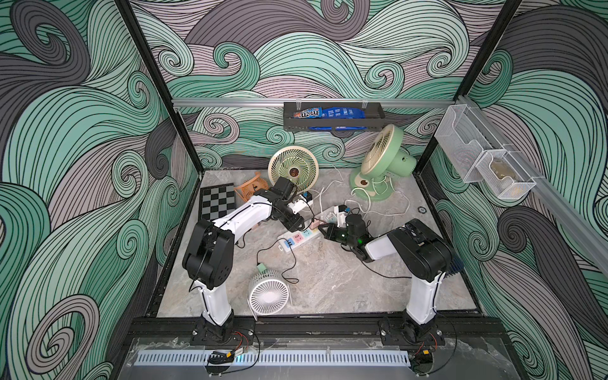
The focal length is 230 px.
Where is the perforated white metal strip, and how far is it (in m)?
(401, 357), 0.710 m
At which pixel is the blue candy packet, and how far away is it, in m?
(328, 113), 0.942 m
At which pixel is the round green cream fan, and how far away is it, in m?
(299, 165), 1.034 m
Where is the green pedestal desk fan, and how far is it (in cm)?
(386, 157), 87.8 cm
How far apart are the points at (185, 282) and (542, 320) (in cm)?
112.3
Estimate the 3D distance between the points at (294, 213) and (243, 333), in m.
0.414
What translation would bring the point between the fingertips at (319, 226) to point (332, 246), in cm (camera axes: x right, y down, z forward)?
5.5, 8.0, -2.4
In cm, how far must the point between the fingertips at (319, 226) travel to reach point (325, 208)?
10.5
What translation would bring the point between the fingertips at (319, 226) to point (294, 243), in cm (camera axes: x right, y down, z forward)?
-10.2, 6.2, -4.1
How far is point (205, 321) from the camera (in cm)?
63.6
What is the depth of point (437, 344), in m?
0.720
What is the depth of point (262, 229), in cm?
100.2
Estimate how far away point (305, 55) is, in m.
0.844
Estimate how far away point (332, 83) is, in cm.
92.7
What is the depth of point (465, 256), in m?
0.933
